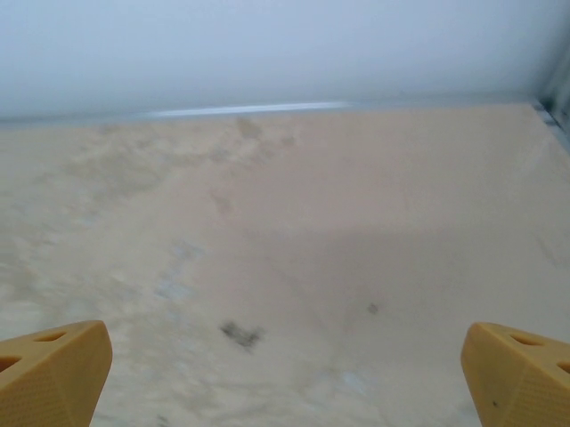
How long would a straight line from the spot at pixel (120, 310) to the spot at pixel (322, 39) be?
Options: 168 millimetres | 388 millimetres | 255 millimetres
388 millimetres
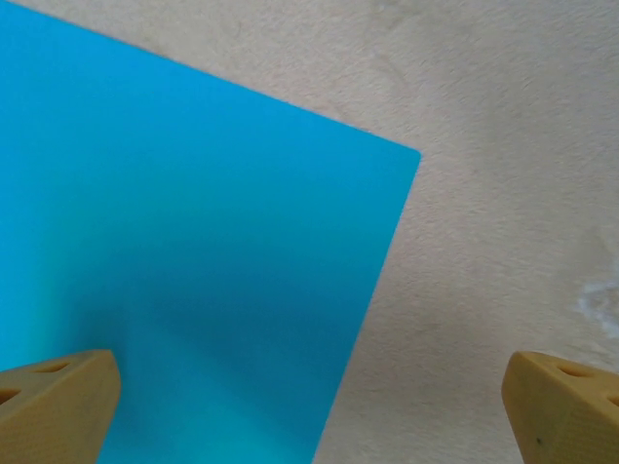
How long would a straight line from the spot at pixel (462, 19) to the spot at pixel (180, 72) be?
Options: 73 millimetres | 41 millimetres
73 millimetres
